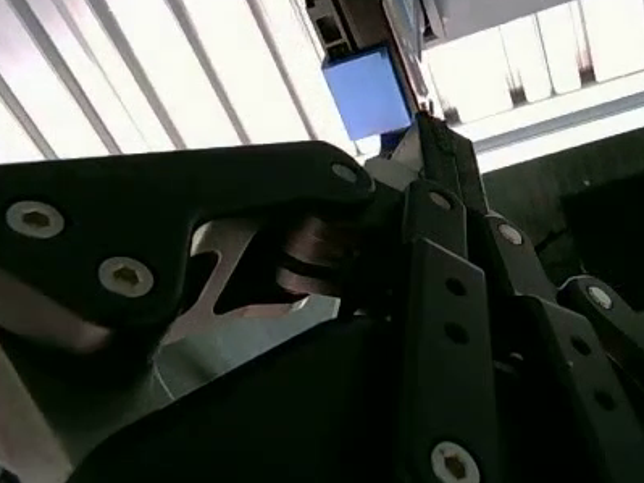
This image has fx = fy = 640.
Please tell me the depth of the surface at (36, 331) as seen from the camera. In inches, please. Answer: 2.9 inches
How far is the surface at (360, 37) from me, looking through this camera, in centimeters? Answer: 18.7 centimeters
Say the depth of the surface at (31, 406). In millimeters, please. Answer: 73 millimeters
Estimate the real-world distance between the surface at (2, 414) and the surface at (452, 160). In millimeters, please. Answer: 101 millimeters
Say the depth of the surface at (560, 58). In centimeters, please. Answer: 33.6 centimeters
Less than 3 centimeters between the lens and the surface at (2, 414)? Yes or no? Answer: no
